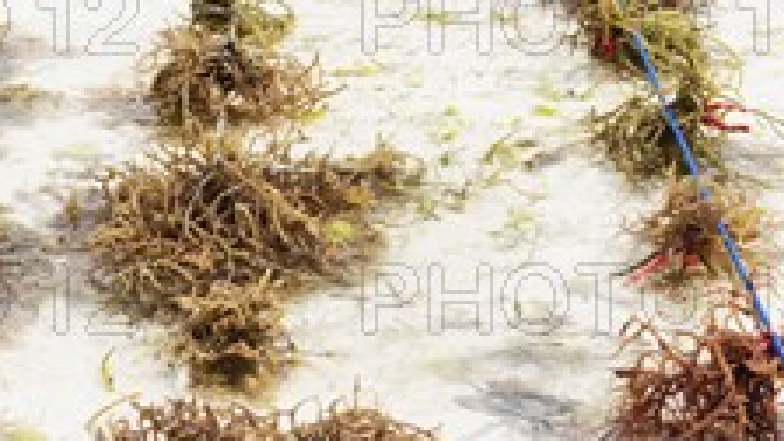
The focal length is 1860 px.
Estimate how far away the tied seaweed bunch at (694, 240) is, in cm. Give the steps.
Edges: (638, 235), (761, 235)
Real size ≈ 22.0 cm
Size in pixels = 761 - 638 = 123 px
Distance from the camera = focal length * real size / size in pixels = 1860 * 22.0 / 123 = 332.7 cm
